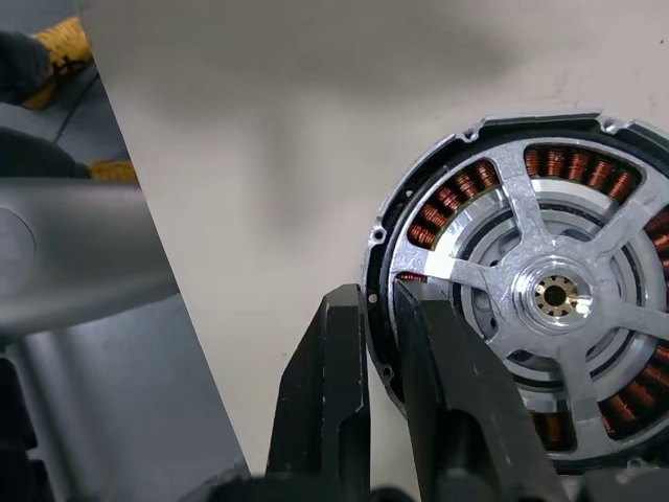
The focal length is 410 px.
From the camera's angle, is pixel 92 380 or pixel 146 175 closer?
pixel 146 175

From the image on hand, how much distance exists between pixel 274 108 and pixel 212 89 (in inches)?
1.00

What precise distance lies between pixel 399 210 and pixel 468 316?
3.2 cm

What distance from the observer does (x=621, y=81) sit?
0.451 feet

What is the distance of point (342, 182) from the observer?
0.481ft

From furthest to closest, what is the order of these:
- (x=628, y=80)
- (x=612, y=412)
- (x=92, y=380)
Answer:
(x=92, y=380), (x=628, y=80), (x=612, y=412)

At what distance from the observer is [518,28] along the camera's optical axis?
0.472 ft

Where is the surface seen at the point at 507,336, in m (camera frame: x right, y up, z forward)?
(0.043, -0.021, 0.098)

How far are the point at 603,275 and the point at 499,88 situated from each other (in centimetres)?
7.8

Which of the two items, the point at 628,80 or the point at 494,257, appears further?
the point at 628,80

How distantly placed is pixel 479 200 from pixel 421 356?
4.8cm

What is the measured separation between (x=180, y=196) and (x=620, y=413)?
0.148 meters

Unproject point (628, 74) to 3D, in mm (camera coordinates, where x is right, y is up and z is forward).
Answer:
(101, 58, 138)

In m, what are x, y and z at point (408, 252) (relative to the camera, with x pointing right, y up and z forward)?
(0.020, -0.001, 0.105)

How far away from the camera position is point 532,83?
141mm

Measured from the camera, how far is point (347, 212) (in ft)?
0.474

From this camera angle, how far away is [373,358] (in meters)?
0.108

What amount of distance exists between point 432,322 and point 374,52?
0.112 metres

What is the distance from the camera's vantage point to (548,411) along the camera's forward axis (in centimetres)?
9.8

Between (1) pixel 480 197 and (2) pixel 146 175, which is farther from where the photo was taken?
(2) pixel 146 175

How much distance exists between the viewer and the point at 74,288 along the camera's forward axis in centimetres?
30.5

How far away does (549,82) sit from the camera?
0.141 meters

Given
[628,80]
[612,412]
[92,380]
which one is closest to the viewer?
[612,412]
